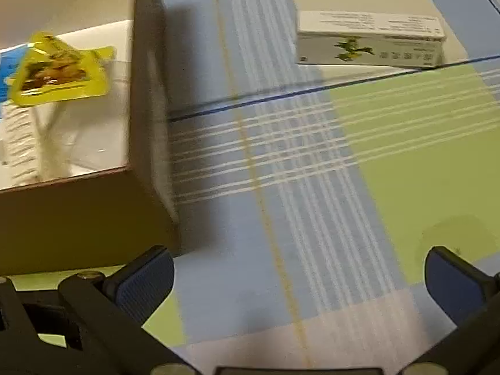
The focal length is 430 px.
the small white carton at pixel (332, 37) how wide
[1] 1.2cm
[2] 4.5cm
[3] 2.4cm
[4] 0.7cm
2

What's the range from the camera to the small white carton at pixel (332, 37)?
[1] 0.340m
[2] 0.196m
1

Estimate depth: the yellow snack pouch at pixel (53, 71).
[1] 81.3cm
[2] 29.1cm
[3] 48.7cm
2

